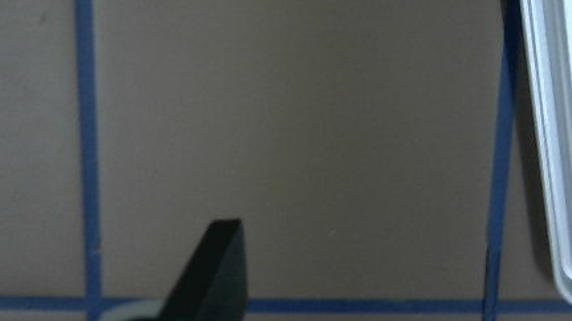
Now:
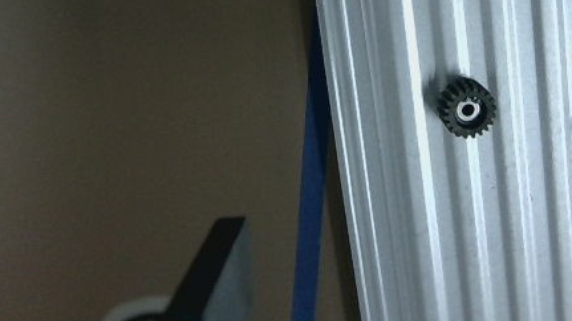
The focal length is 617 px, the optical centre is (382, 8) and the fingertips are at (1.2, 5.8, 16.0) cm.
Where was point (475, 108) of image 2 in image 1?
out of view
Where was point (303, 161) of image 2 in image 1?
[499, 95]
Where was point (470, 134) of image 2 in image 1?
out of view
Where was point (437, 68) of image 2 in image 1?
out of view
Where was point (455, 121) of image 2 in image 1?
out of view
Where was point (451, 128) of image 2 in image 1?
out of view
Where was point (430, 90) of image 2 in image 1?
out of view
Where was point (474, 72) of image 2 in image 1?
out of view
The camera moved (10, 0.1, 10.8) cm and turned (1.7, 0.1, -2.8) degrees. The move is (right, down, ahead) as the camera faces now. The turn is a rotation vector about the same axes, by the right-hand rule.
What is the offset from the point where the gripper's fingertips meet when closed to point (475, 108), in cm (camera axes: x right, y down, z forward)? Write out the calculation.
Match in image 1: out of view, so can't triangulate
Depth by eye ≈ 24.7 cm
Right of the camera = (x - centre x) · depth / focal length = (475 - 382) · 24.7 / 617 = 3.7 cm
Down from the camera = (y - centre y) · depth / focal length = (108 - 8) · 24.7 / 617 = 4.0 cm
Offset = (right, down, depth) - fingertips = (3.7, 4.0, 24.7) - (1.2, 5.8, 16.0) = (2.5, -1.8, 8.7) cm
Between the fingers? no
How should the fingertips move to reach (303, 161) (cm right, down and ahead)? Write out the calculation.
Match in image 1: (499, 95)
Lens distortion: small
Without the rotation = (499, 95) rotated by (-1.7, -0.1, 2.8) degrees = (494, 119)
Shift in x = 494 - 303 = 191 px
Pixels from centre = 494 - 382 = 112 px
Depth = (focal length · move right - pixels from centre · move ahead) / shift = (617 · 10 - 112 · 10.8) / 191 = (6170 - 1209.6) / 191 = 4960.4 / 191 = 26.0 cm
Right of the camera = (x - centre x) · depth / focal length = (303 - 382) · 26.0 / 617 = -3.3 cm
Down from the camera = (y - centre y) · depth / focal length = (161 - 8) · 26.0 / 617 = 6.4 cm
Offset = (right, down, depth) - fingertips = (-3.3, 6.4, 26.0) - (1.2, 5.8, 16.0) = (-4.5, 0.6, 10.0) cm
Between the fingers? no
